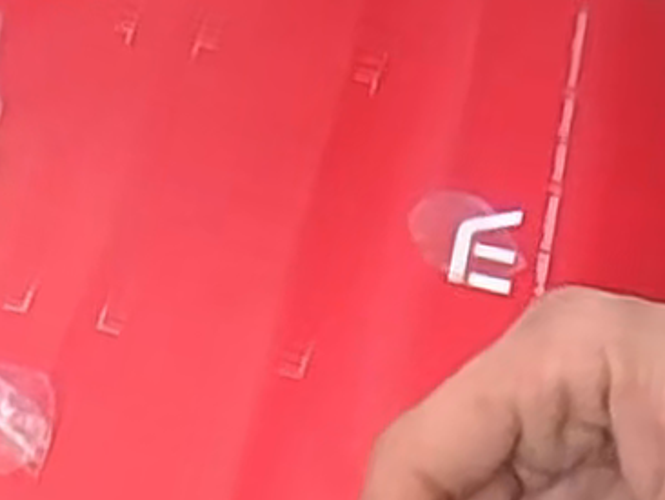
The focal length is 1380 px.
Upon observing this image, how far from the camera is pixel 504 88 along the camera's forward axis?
392 millimetres

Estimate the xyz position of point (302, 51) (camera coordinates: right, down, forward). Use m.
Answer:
(-0.009, -0.056, 0.396)

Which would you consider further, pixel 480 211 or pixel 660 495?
pixel 480 211

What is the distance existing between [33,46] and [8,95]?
0.063ft

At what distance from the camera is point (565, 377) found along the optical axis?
0.252 m

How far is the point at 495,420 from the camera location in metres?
0.255

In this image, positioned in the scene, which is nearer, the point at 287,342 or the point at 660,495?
the point at 660,495

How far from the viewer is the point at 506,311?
353mm

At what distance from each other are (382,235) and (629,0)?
12.1 centimetres

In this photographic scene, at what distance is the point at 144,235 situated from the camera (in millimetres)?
354

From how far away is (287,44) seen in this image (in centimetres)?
39.6

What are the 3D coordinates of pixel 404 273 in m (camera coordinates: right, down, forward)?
(0.018, 0.006, 0.356)

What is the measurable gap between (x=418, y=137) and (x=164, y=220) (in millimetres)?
74

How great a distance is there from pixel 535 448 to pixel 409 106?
148 millimetres

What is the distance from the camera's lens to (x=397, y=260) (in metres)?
0.358

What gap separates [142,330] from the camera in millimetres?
337

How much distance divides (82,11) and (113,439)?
0.137 metres

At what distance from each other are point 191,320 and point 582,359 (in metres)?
0.119

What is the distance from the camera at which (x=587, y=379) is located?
0.826 ft

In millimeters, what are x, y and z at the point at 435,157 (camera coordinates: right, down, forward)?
(27, -24, 377)
